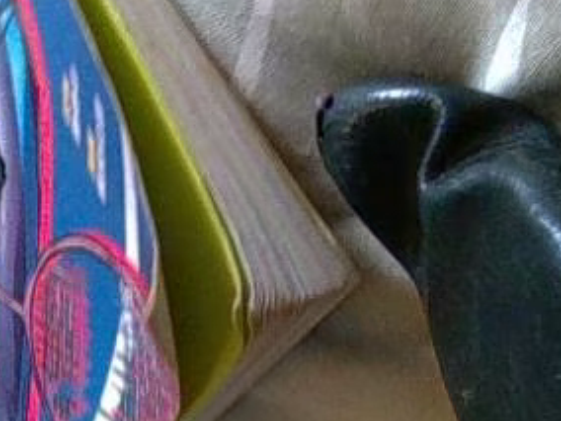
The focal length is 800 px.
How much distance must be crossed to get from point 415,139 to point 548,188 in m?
0.015

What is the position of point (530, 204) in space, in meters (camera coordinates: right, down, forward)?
(0.021, 0.000, 0.070)

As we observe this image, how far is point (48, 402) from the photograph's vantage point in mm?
132

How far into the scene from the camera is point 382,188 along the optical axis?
0.087 meters

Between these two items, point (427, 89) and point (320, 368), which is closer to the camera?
point (427, 89)

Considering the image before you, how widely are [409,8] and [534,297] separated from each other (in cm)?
3.7

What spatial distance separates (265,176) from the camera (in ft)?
0.357

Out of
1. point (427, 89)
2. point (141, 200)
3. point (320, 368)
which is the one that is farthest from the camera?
point (320, 368)

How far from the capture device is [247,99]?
0.374 feet

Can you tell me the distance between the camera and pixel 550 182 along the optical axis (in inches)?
2.79

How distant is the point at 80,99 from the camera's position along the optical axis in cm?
10.9

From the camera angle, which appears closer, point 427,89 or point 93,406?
point 427,89

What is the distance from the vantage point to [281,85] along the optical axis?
0.360 ft

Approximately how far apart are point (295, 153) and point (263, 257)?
1.8cm

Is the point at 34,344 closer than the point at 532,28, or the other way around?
the point at 532,28

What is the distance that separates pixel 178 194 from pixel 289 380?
0.041m

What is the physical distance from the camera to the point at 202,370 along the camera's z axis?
10.2 cm

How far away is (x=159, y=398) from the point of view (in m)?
0.106

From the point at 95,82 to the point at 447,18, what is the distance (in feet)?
0.156

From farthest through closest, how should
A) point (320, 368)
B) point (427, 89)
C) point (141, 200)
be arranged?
point (320, 368)
point (141, 200)
point (427, 89)

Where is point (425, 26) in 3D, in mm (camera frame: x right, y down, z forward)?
(16, -20, 90)

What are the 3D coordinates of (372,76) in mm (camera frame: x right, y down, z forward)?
(11, -16, 99)
